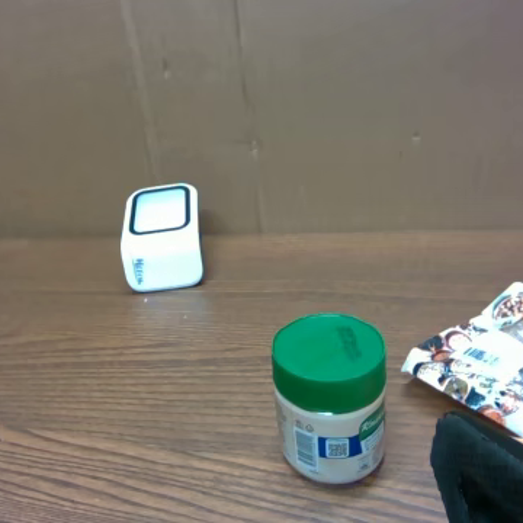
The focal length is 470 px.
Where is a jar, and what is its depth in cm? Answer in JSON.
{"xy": [327, 347], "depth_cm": 27.4}
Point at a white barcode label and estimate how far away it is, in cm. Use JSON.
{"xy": [305, 440], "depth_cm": 27.2}
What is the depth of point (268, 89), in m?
0.571
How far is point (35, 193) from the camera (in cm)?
76.2
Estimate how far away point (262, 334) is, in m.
0.439
